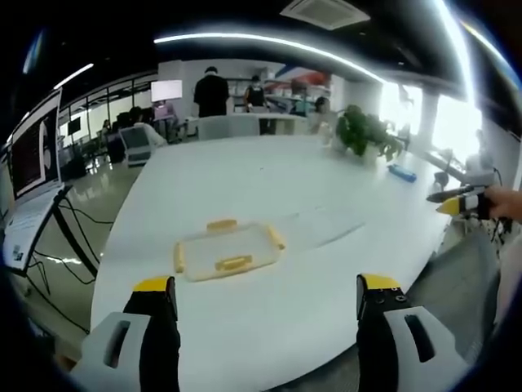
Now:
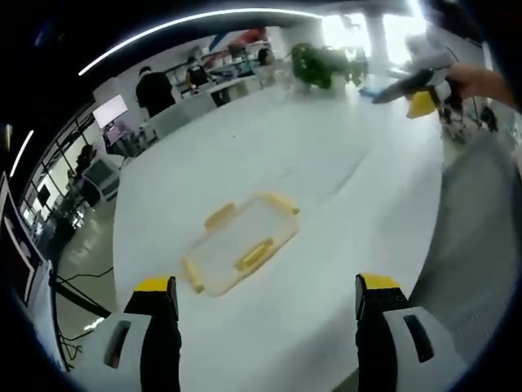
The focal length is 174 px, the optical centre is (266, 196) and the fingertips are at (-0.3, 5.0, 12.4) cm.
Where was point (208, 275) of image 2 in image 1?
[191, 263]
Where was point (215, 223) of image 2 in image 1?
[215, 229]
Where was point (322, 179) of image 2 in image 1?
[316, 231]
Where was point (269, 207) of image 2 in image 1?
[262, 235]
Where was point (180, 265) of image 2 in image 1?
[174, 247]
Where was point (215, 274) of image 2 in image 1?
[197, 265]
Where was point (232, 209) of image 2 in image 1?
[233, 224]
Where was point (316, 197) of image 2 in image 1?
[305, 243]
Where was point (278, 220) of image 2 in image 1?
[264, 247]
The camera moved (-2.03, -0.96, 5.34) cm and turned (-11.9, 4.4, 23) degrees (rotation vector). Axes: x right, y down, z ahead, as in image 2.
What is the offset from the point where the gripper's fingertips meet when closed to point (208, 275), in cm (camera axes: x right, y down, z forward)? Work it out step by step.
Match in image 1: (191, 263)
Lens distortion: too large to triangulate
Depth: about 22.9 cm
Right of the camera: about -8.7 cm
Down from the camera: about 11.8 cm
Offset = (right, down, depth) - fingertips = (-8.7, 11.8, 22.9) - (-0.3, 5.0, 12.4) = (-8.4, 6.8, 10.5) cm
If I closed now, would that point be between the fingertips? no
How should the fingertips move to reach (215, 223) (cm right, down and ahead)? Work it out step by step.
Match in image 1: (215, 229)
Lens distortion: too large to triangulate
Depth: about 27.8 cm
Right of the camera: about -8.4 cm
Down from the camera: about 4.5 cm
Offset = (right, down, depth) - fingertips = (-8.4, 4.5, 27.8) - (-0.3, 5.0, 12.4) = (-8.1, -0.5, 15.4) cm
If I closed now, would that point be between the fingertips? no
